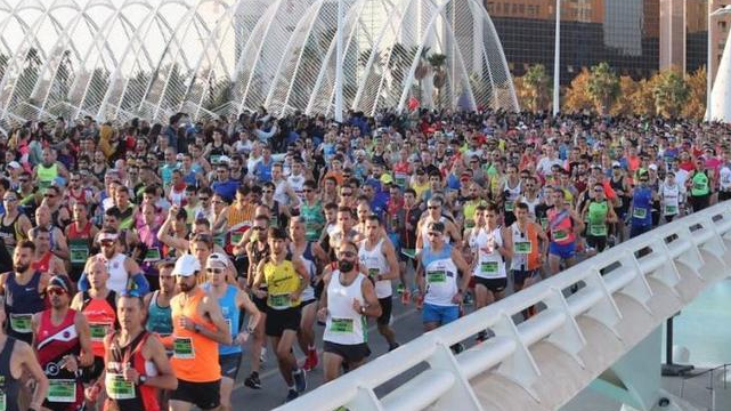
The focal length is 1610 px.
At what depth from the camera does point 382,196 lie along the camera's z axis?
1903 cm

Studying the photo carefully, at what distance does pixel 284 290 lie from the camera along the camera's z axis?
12.4m

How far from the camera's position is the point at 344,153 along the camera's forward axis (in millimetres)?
25879

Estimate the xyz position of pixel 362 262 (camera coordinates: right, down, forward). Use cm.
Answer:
(-3, 46, 1302)

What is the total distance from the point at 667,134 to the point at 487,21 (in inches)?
987

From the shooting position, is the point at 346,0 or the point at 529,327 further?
the point at 346,0

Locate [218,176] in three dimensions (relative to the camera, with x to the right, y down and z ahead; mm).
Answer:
(-1742, -344, 19058)

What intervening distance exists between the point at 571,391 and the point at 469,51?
57.7 m

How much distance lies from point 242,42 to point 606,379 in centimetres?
4523

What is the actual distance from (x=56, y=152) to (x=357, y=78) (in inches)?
1682

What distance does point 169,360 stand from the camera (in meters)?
8.96

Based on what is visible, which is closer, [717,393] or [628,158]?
[628,158]

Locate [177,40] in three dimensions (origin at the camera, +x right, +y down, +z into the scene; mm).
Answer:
(-7429, -6506, 63412)

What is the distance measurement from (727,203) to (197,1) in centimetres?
4689

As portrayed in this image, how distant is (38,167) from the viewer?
20.2 metres

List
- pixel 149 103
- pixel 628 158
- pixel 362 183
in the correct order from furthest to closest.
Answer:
1. pixel 149 103
2. pixel 628 158
3. pixel 362 183

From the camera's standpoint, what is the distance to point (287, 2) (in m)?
64.4

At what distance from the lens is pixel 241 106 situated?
60.9 meters

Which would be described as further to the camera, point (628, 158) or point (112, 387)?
point (628, 158)

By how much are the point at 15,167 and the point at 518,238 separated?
621 centimetres

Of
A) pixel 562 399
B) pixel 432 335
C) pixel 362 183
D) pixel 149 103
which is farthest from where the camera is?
pixel 149 103

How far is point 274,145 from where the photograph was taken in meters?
31.6

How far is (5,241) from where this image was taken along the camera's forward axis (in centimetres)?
1455
